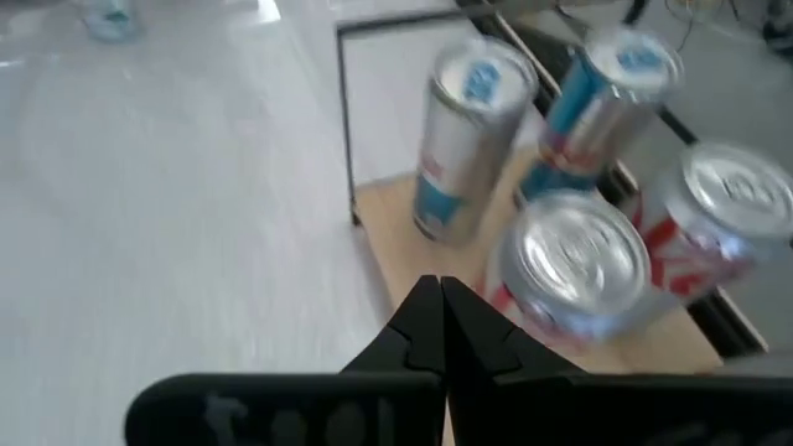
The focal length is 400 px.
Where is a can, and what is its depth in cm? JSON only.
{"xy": [483, 79], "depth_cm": 19.4}
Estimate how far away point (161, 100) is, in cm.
43.1
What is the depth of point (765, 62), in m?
2.144
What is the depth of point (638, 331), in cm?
27.3
